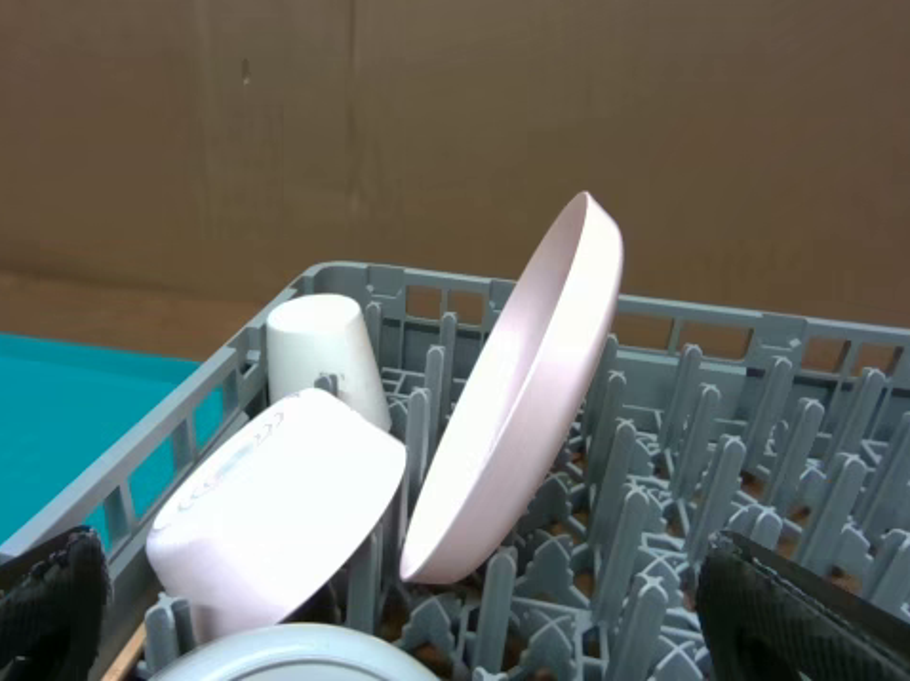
Compute the distance along the gripper's forward axis from the finger tips to the pink plate @ (530, 377).
Roughly 9.2 cm.
Left or right of the gripper: the pink plate @ (530, 377)?
Right.
